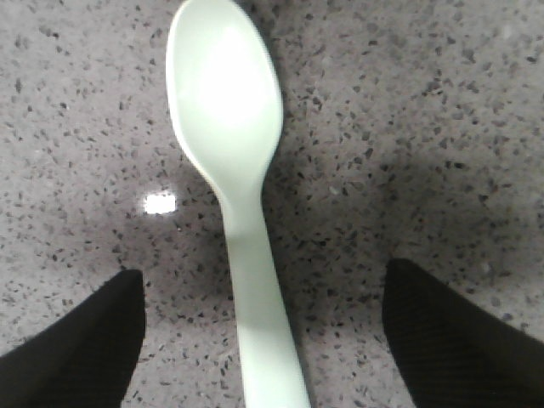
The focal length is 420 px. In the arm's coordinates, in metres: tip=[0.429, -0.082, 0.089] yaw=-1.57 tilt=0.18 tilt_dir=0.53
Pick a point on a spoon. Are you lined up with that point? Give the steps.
Spoon: at (222, 81)
Where the gripper would land: (265, 279)
Error right in the picture ~ -0.014 m
Error up in the picture ~ 0.059 m
Picture right, in the arm's axes = (cos(yaw), sin(yaw)) = (cos(-1.57), sin(-1.57)) = (0.001, -1.000)
Picture up, in the arm's axes = (-sin(yaw), cos(yaw)) = (1.000, 0.001)
Move = error right * picture right + error up * picture up = -0.014 * (0.001, -1.000) + 0.059 * (1.000, 0.001) = (0.059, 0.014) m
Goal = tip + move = (0.429, -0.082) + (0.059, 0.014) = (0.488, -0.068) m
Length of the move = sqrt(0.059**2 + 0.014**2) = 0.061 m
Lined up (within 0.02 m)? 0.061 >= 0.02, so no
